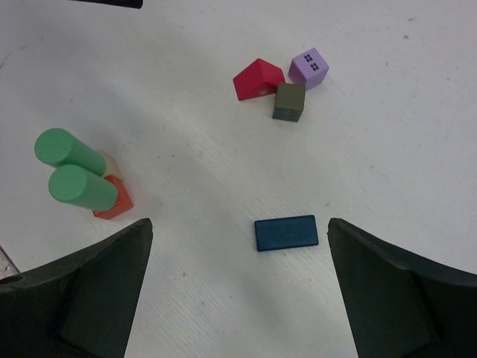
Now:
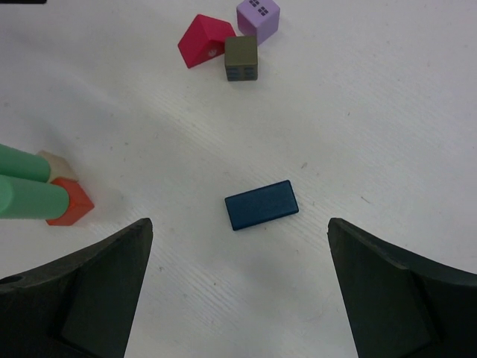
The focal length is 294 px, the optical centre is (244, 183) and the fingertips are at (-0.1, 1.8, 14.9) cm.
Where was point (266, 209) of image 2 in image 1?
[290, 238]
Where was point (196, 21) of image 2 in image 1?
[255, 63]
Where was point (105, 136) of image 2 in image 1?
[154, 145]
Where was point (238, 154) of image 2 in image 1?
[271, 183]
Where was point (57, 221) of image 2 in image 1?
[102, 214]
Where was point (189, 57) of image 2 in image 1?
[242, 91]
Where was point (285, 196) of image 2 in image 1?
[308, 229]
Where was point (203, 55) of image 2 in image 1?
[255, 92]
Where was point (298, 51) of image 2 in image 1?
[336, 105]
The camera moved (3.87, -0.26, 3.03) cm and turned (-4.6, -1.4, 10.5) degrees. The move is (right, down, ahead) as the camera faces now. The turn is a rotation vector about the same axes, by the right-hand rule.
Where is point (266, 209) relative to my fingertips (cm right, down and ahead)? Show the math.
In image 1: (290, 238)
Lens distortion: small
Without the rotation = (290, 238) rotated by (4.6, 1.4, -10.5) degrees = (304, 204)
Parallax in x = 304 − 266 = 38 px
Pixels from centre = 304 − 244 = 60 px
Depth = (focal length × move right − pixels from centre × move ahead) ÷ parallax = (294 × 3.87 − 60 × 3.03) ÷ 38 = (1137.78 − 181.8) ÷ 38 = 955.98 ÷ 38 = 25.2 cm
Right of the camera = (x − centre x) × depth ÷ focal length = (266 − 244) × 25.2 ÷ 294 = 1.9 cm
Down from the camera = (y − centre y) × depth ÷ focal length = (209 − 183) × 25.2 ÷ 294 = 2.2 cm
From the fingertips = (right, down, depth) − fingertips = (1.9, 2.2, 25.2) − (-0.1, 1.8, 14.9) = (2.0, 0.4, 10.3) cm
Is that point where the fingertips would close? no
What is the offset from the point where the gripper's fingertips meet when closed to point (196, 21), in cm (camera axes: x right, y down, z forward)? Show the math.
In image 1: (255, 63)
Lens distortion: small
Without the rotation = (255, 63) rotated by (4.6, 1.4, -10.5) degrees = (238, 34)
Parallax in x = 238 − 196 = 42 px
Pixels from centre = 238 − 244 = -6 px
Depth = (focal length × move right − pixels from centre × move ahead) ÷ parallax = (294 × 3.87 − (-6) × 3.03) ÷ 42 = (1137.78 − (-18.18)) ÷ 42 = 1155.96 ÷ 42 = 27.5 cm
Right of the camera ≈ -4.6 cm
Down from the camera ≈ -15.3 cm
From the fingertips = (right, down, depth) − fingertips = (-4.6, -15.3, 27.5) − (-0.1, 1.8, 14.9) = (-4.5, -17.1, 12.6) cm
Is that point where the fingertips would close? no
